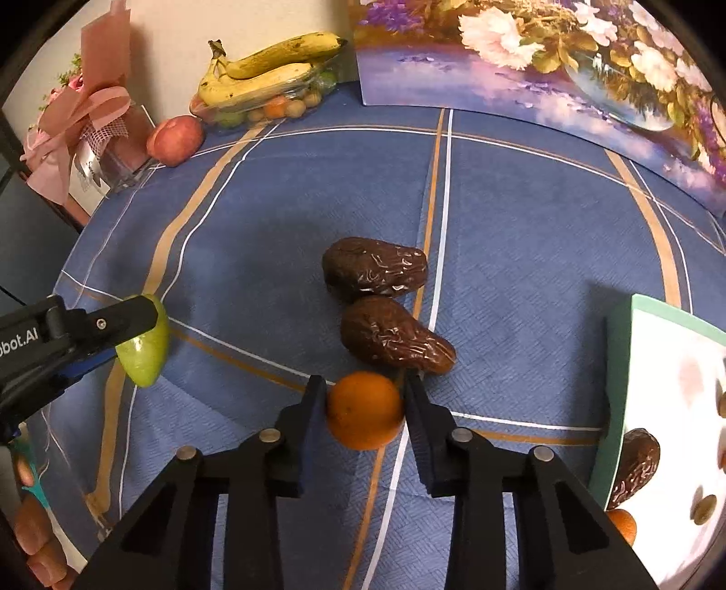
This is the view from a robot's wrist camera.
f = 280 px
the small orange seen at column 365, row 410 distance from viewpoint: 10.6 centimetres
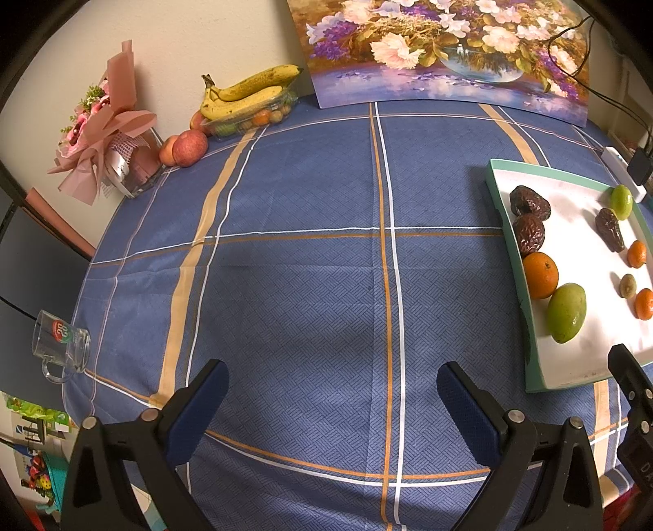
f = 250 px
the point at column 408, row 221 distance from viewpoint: 22.6 centimetres
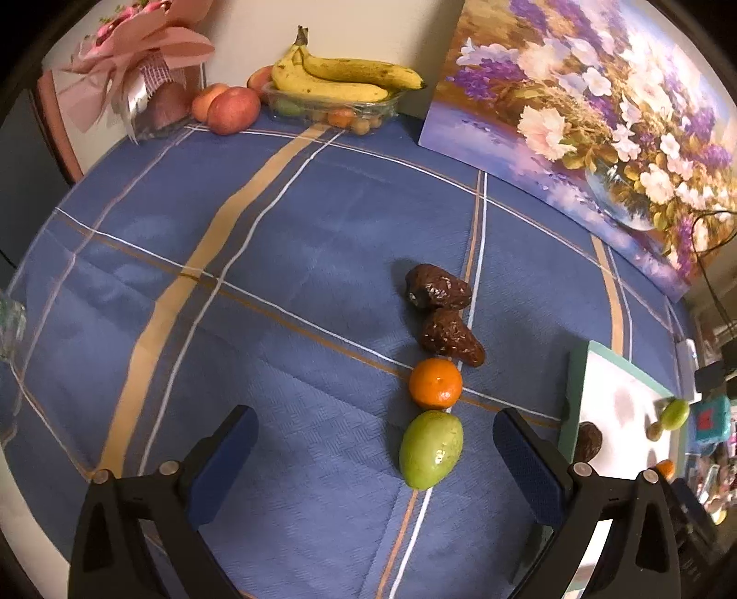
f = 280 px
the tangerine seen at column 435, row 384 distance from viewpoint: 17.1 centimetres
